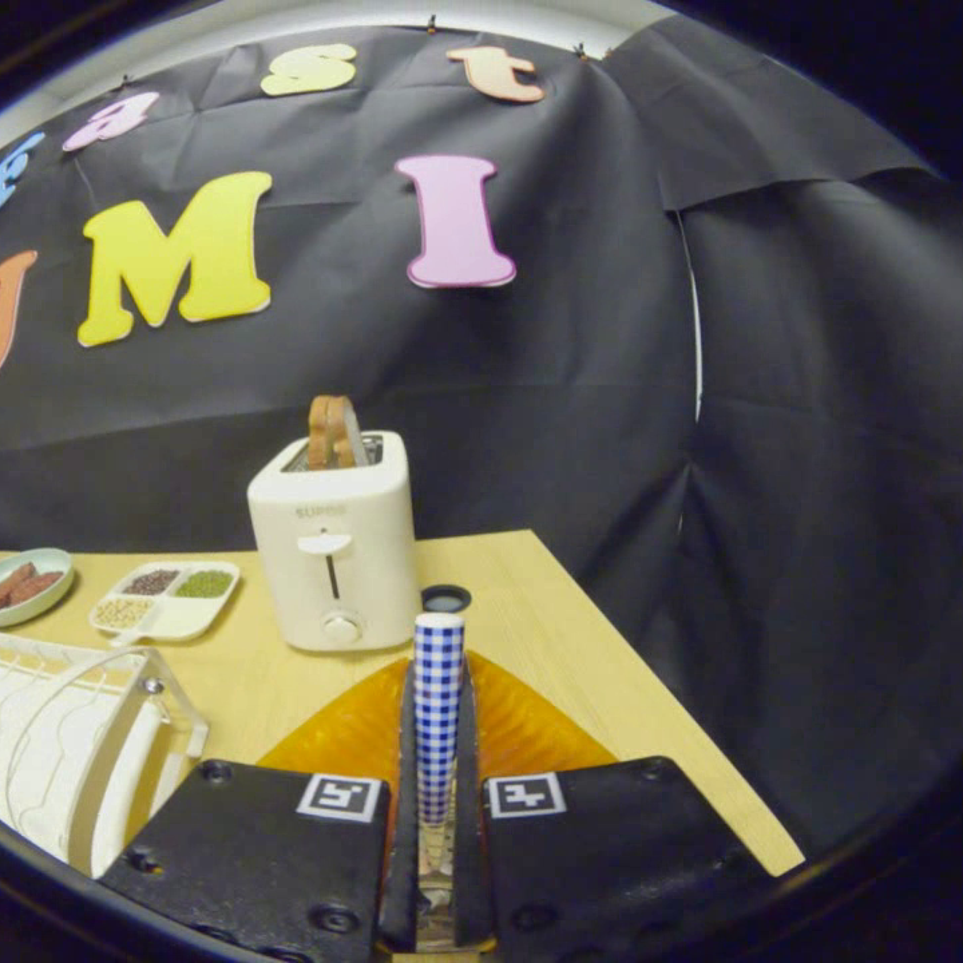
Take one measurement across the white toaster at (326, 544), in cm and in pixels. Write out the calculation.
True span ≈ 12.2 cm
Edge pixels: (258, 551), (414, 536)
Apparent span = √((414 − 258)² + (551 − 536)²) = 157 px
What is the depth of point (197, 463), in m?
0.57
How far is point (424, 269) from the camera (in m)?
0.54
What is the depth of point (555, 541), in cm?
70.6
